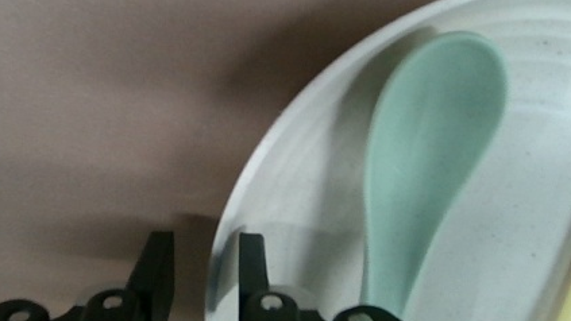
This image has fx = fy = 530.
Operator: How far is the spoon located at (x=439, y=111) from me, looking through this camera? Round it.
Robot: about 15 centimetres
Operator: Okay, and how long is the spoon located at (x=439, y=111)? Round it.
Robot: about 7 centimetres
